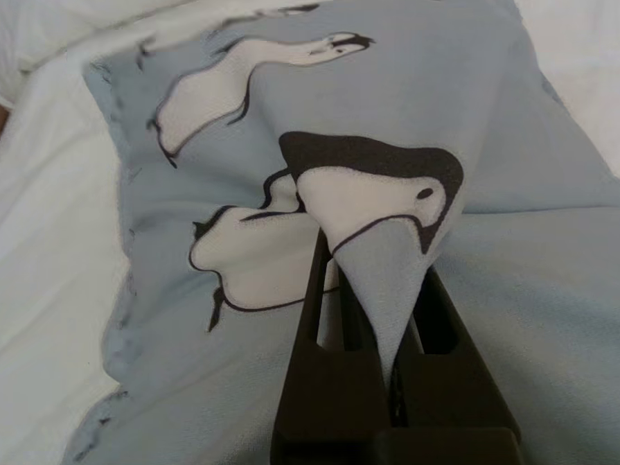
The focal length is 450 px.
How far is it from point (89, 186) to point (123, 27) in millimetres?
293

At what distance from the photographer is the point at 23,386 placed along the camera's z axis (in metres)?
0.43

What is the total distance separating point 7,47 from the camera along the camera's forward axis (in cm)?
74.1

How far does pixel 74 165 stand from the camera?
59.5cm

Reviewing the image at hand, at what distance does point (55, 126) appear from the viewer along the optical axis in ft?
2.17

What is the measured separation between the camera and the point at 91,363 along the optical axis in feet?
1.40

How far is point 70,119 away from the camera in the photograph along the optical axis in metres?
0.66

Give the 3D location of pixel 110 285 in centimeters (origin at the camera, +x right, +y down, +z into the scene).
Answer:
(-20.6, 5.4, 47.0)

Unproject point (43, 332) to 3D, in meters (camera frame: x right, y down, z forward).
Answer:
(-0.268, 0.101, 0.461)

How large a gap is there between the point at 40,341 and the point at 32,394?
5.3 centimetres

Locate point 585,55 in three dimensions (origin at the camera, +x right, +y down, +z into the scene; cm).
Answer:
(31.2, -20.1, 48.6)

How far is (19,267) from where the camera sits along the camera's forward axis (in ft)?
1.70

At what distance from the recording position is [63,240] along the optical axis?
1.719 ft

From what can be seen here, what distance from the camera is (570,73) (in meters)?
0.48
